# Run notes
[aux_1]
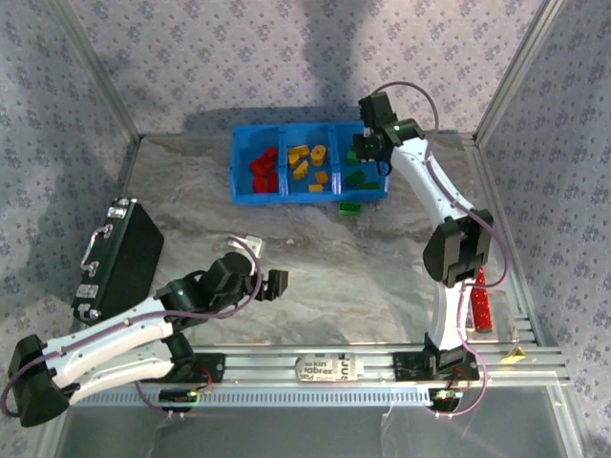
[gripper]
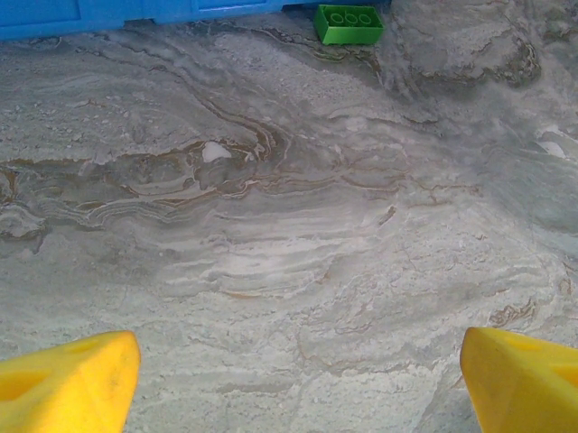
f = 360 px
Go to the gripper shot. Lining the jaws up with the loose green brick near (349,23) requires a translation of 2.0 inches right and 3.7 inches up.
